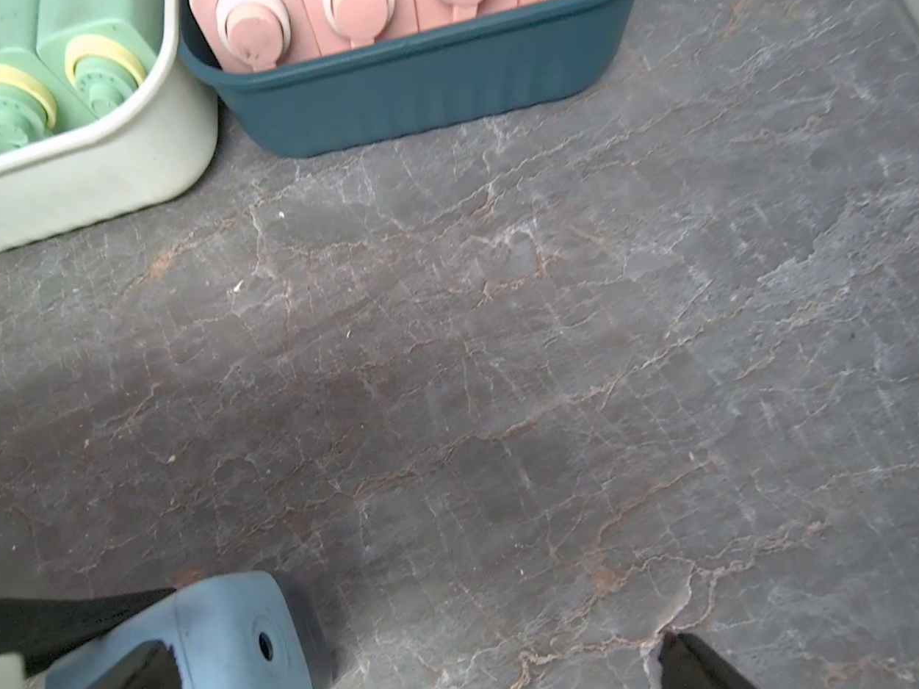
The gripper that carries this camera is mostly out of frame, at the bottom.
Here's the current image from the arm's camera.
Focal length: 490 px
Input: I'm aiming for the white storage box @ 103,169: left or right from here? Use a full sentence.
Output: With respect to the fingers, the white storage box @ 103,169 is located on the left.
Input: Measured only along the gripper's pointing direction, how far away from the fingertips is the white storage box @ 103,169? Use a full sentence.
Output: Ignoring sideways offset, the white storage box @ 103,169 is ahead of the fingertips along the gripper's axis by 0.225 m.
